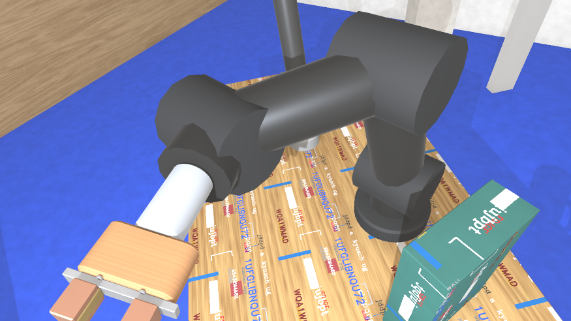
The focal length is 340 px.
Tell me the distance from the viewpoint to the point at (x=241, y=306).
Close to 0.544 m.
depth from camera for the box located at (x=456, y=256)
It's 0.340 m away.
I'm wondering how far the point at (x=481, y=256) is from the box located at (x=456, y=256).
Looks like 0.024 m.
